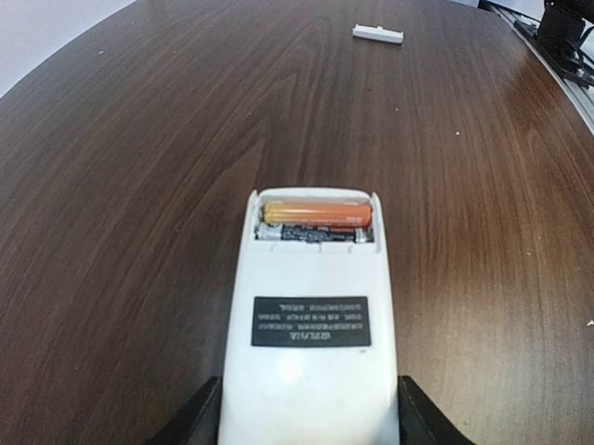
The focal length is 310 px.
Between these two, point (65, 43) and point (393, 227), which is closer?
point (393, 227)

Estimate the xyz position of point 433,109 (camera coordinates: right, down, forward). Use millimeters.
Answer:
(88, -83, 189)

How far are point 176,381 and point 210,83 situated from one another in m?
0.202

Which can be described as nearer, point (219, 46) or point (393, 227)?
point (393, 227)

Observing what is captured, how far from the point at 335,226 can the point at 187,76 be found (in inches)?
7.60

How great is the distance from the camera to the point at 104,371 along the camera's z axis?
0.099 metres

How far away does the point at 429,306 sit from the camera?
0.376 ft

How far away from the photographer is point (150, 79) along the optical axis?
0.225 m

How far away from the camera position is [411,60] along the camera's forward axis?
23.3 cm

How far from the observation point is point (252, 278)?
10.2cm

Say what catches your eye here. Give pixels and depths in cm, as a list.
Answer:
- remote control (311, 314): 9.5 cm
- table (129, 185): 15.3 cm

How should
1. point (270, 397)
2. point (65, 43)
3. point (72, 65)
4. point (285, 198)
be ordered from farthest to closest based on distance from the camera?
point (65, 43) → point (72, 65) → point (285, 198) → point (270, 397)

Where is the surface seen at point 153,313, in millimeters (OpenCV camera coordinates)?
(-61, 33, 114)

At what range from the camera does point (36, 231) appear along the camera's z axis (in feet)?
0.451

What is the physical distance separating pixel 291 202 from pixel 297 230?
0.015m

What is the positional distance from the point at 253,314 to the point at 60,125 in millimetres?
245

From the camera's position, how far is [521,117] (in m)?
0.193

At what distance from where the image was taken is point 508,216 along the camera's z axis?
139 mm
